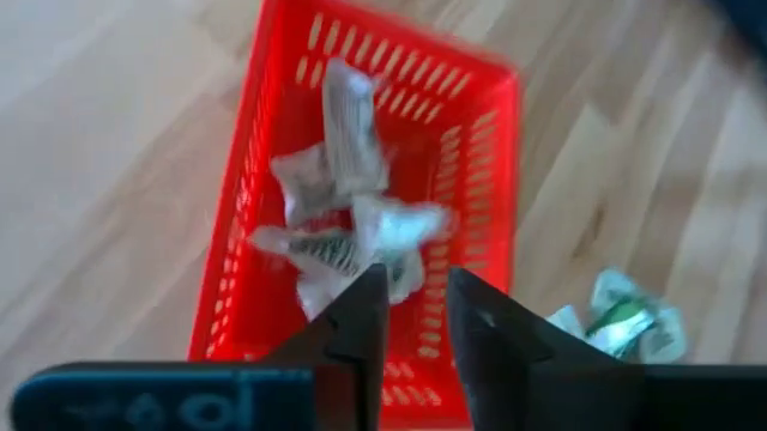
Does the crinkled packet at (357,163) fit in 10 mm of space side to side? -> No
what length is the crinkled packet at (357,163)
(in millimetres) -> 61
